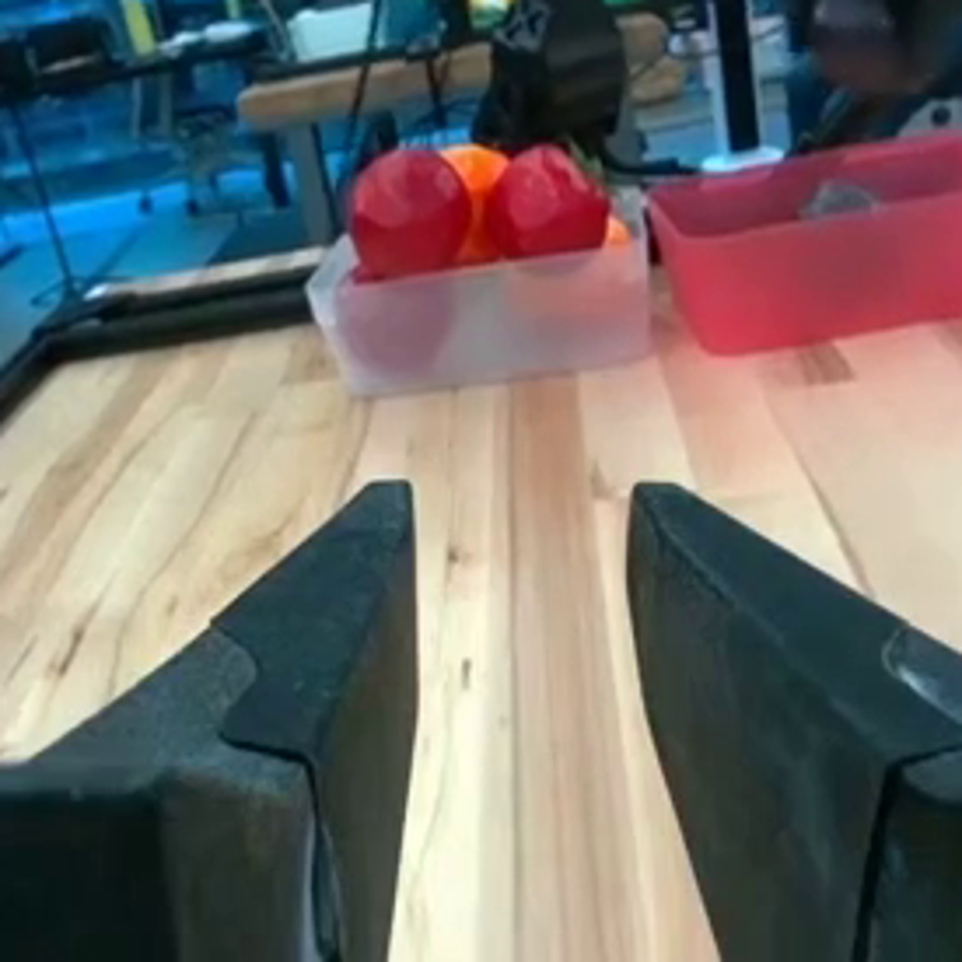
**Question:** From this vantage point, how far off is the red tomato at [411, 194]? Answer in a sentence.
**Answer:** The red tomato at [411, 194] is at a depth of 580 mm.

**Question:** Compute the norm of the vector from the red bin at [781, 278] to the red tomato at [411, 194]. Answer in a sentence.
**Answer:** The distance of the red bin at [781, 278] from the red tomato at [411, 194] is about 191 mm.

**Question:** What's the grasp width for the red tomato at [411, 194]? Answer in a sentence.
**Answer:** The real-world width of the red tomato at [411, 194] is close to 62 mm.

**Question:** Depth estimate for the red bin, please. Answer in a sentence.
**Answer:** From where the picture was taken, the red bin is about 565 mm away.

